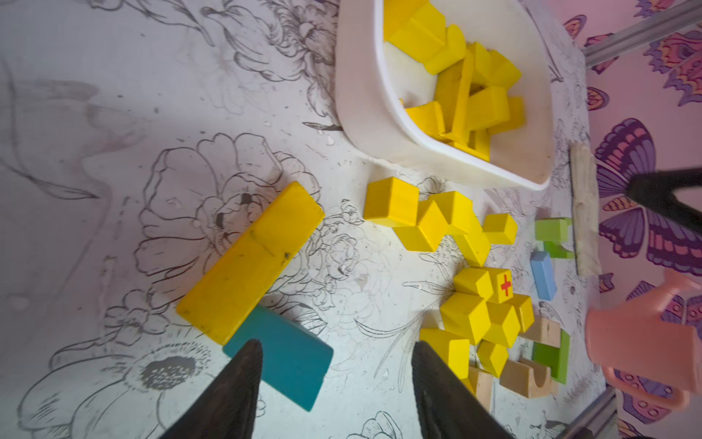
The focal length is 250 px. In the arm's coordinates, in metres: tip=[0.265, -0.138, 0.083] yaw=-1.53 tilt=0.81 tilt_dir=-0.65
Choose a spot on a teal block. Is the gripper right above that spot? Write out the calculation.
Teal block: at (280, 361)
Where the gripper would land: (283, 319)
Offset right in the picture ≈ -0.003 m
Offset up in the picture ≈ -0.019 m
Picture right, in the arm's axes = (cos(yaw), sin(yaw)) = (cos(-1.53), sin(-1.53)) = (0.041, -0.999)
Picture up, in the arm's axes = (-sin(yaw), cos(yaw)) = (0.999, 0.041)
Move = offset right · picture right + offset up · picture up = -0.003 · (0.041, -0.999) + (-0.019) · (0.999, 0.041) = (-0.019, 0.002) m
New position = tip + move = (0.265, -0.138) + (-0.019, 0.002) = (0.246, -0.136) m
Distance to move = √((-0.019)² + 0.002²) = 0.019 m
Lined up (within 0.02 m)? 0.019 < 0.02, so yes
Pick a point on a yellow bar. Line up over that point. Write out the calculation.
Yellow bar: at (250, 258)
Where the gripper would land: (283, 319)
Offset right in the picture ≈ -0.019 m
Offset up in the picture ≈ 0.033 m
Picture right, in the arm's axes = (cos(yaw), sin(yaw)) = (cos(-1.53), sin(-1.53)) = (0.041, -0.999)
Picture up, in the arm's axes = (-sin(yaw), cos(yaw)) = (0.999, 0.041)
Move = offset right · picture right + offset up · picture up = -0.019 · (0.041, -0.999) + 0.033 · (0.999, 0.041) = (0.032, 0.020) m
New position = tip + move = (0.265, -0.138) + (0.032, 0.020) = (0.297, -0.118) m
Distance to move = √(0.032² + 0.020²) = 0.038 m
Lined up before the move (within 0.02 m)? 0.038 ≥ 0.02, so no
